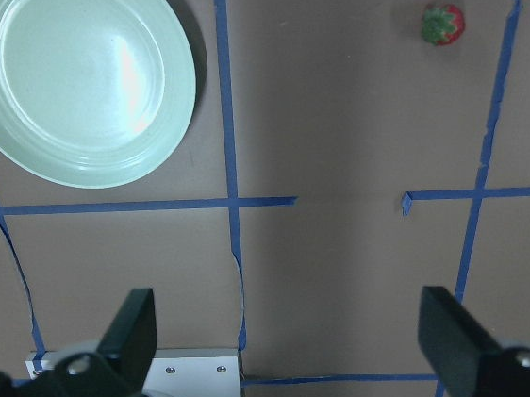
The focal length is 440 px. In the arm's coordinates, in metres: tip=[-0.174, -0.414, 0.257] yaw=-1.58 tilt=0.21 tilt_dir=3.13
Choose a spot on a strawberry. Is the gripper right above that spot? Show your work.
Strawberry: at (442, 22)
Spot straight below the gripper: (273, 116)
Gap right in the picture ≈ 0.129 m
Gap up in the picture ≈ 0.078 m
Picture right, in the arm's axes = (cos(yaw), sin(yaw)) = (cos(-1.58), sin(-1.58)) = (-0.009, -1.000)
Picture up, in the arm's axes = (-sin(yaw), cos(yaw)) = (1.000, -0.009)
Move = gap right × picture right + gap up × picture up = 0.129 × (-0.009, -1.000) + 0.078 × (1.000, -0.009) = (0.077, -0.130) m
Goal = tip + move = (-0.174, -0.414) + (0.077, -0.130) = (-0.097, -0.544) m
Distance to move = √(0.077² + (-0.130)²) = 0.151 m
Lined up (within 0.02 m)? 0.151 ≥ 0.02, so no
